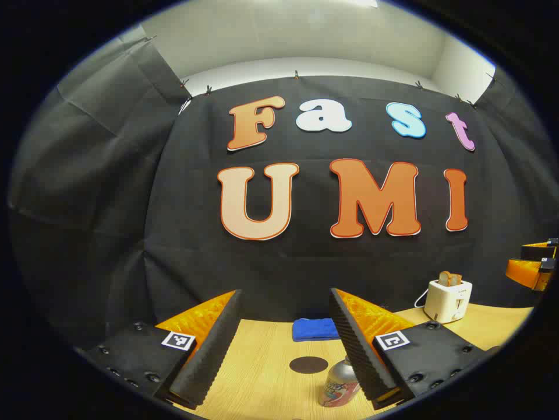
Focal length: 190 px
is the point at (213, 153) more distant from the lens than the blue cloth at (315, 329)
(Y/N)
Y
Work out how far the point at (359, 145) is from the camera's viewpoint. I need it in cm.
Close to 60.2 cm.
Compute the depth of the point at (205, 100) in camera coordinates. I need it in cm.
Close to 72.9 cm.
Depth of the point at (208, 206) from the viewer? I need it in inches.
24.1 in from the camera.
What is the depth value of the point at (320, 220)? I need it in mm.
That's 582 mm.
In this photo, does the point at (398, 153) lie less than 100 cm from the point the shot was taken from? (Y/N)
Y
